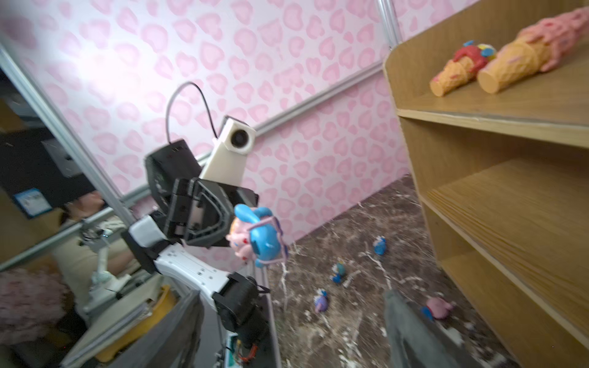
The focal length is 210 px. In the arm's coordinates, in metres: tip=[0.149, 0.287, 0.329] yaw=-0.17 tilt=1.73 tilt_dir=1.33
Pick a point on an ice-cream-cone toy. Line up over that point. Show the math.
Ice-cream-cone toy: pixel (473, 56)
Where the gripper would land: below the image
Error right in the image ≈ 0.248 m
Error up in the image ≈ 0.193 m
Image right, in the arm's axes = (cos(yaw), sin(yaw)) = (cos(-0.17), sin(-0.17)) = (0.986, -0.169)
Image up, in the arm's axes = (-sin(yaw), cos(yaw)) = (0.169, 0.986)
Move = error right × image right + error up × image up = 0.248 × (0.986, -0.169) + 0.193 × (0.169, 0.986) = (0.277, 0.148) m
Target = tip + move = (0.149, 0.287) + (0.277, 0.148) = (0.426, 0.435) m
Distance to move = √(0.277² + 0.148²) = 0.314 m
Lined up to begin with (within 0.02 m)? 0.314 ≥ 0.02, so no
